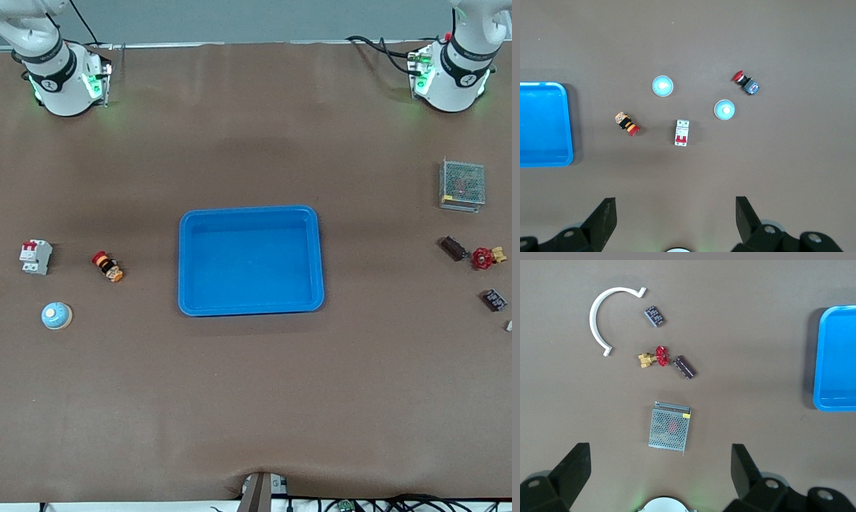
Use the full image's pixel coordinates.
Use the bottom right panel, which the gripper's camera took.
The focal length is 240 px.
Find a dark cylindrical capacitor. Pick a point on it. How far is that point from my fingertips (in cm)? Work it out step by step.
Where the fingertips would meet: pixel (660, 457), depth ≈ 16.4 cm
Dark cylindrical capacitor: pixel (684, 367), depth ≈ 61.7 cm
Forward = object depth − fingertip depth = 61.7 − 16.4 = 45.3 cm
Right of the fingertips ≈ 3.3 cm
Down from the fingertips ≈ -6.0 cm
Distance = √(forward² + right² + down²) = √(45.3² + 3.3² + (-6.0)²) = 45.8 cm
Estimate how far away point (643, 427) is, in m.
0.676
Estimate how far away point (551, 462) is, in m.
0.714
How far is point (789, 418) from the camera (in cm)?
64.9
